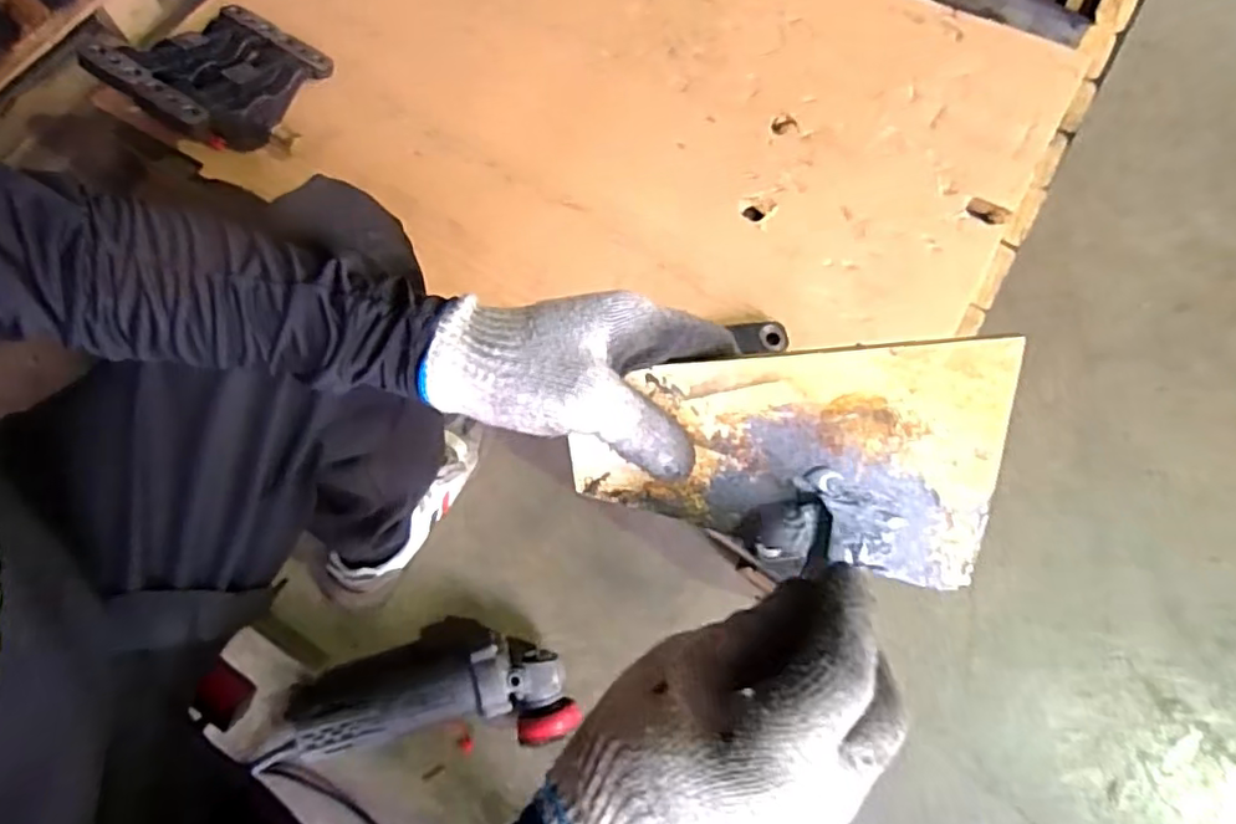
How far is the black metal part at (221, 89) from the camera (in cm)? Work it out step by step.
Opposite edges: (86, 44), (263, 148)
Physical size ≈ 23.3 cm
Size in pixels = sqrt((263 - 86)^2 + (148 - 44)^2) = 205 px
Focal length ≈ 730 px
Depth = focal length * physical size / size in pixels = 730 * 23.3 / 205 = 83.0 cm
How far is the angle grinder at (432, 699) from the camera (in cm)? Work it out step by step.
Opposite edges: (249, 754), (579, 723)
Physical size ≈ 32.5 cm
Size in pixels = sqrt((579 - 249)^2 + (754 - 723)^2) = 331 px
Depth = focal length * physical size / size in pixels = 730 * 32.5 / 331 = 71.7 cm
